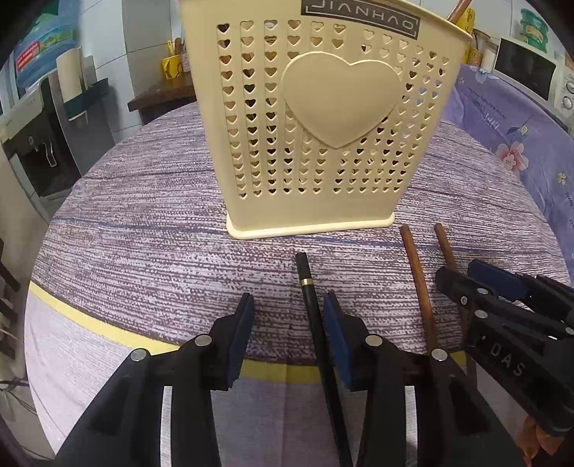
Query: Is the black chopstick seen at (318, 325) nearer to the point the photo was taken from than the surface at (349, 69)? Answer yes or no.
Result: No
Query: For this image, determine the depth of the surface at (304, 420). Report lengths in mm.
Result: 84 mm
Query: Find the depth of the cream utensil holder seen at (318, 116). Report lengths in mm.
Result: 92 mm
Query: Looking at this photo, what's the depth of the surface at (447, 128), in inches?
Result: 13.1 in
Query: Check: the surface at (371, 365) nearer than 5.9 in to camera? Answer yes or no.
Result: Yes
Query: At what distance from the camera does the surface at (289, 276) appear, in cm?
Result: 13.8 cm
